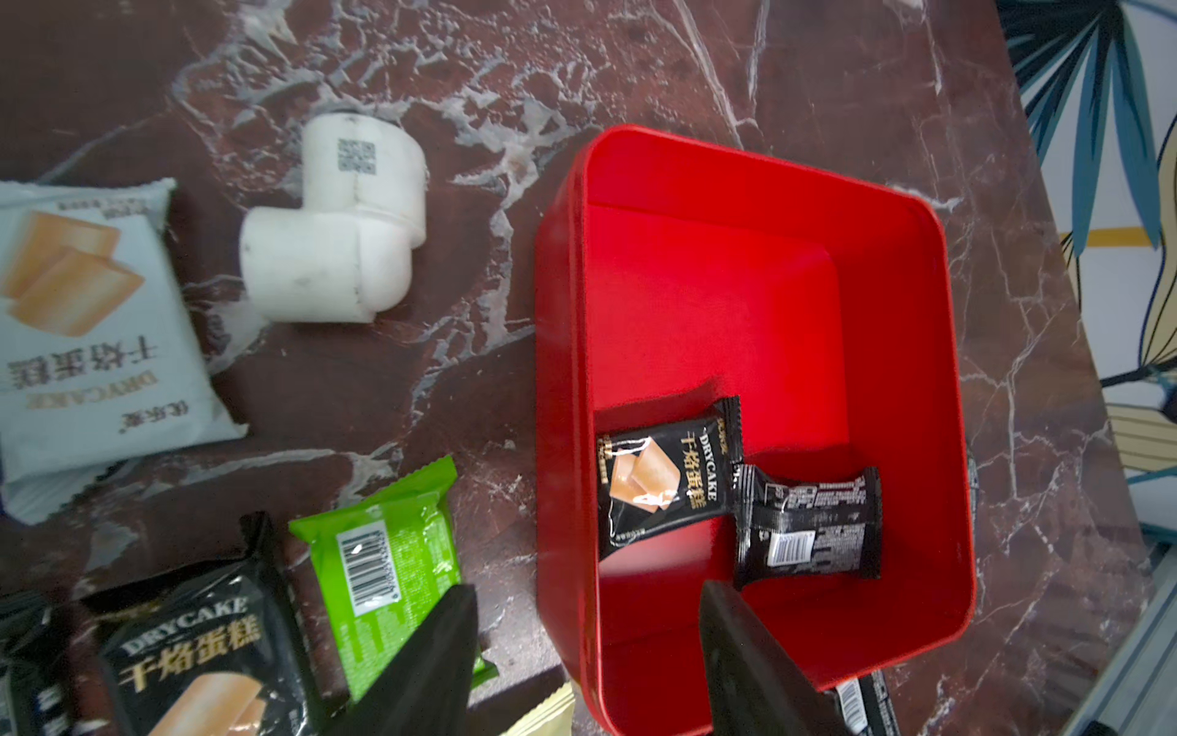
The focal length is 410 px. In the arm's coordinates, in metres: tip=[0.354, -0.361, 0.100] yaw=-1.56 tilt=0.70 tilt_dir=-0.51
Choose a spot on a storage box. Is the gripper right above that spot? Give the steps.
Storage box: at (733, 286)
Where the gripper would land: (511, 521)
Gap right in the picture ≈ 0.113 m
Gap up in the picture ≈ 0.104 m
Picture right, in the arm's axes = (cos(yaw), sin(yaw)) = (cos(-1.56), sin(-1.56)) = (0.011, -1.000)
Picture up, in the arm's axes = (-sin(yaw), cos(yaw)) = (1.000, 0.011)
Move = gap right * picture right + gap up * picture up = 0.113 * (0.011, -1.000) + 0.104 * (1.000, 0.011) = (0.105, -0.112) m
New position = tip + move = (0.354, -0.361) + (0.105, -0.112) = (0.459, -0.473) m
Distance to move = sqrt(0.105^2 + (-0.112)^2) = 0.154 m
Lined up (within 0.02 m)? 0.154 >= 0.02, so no
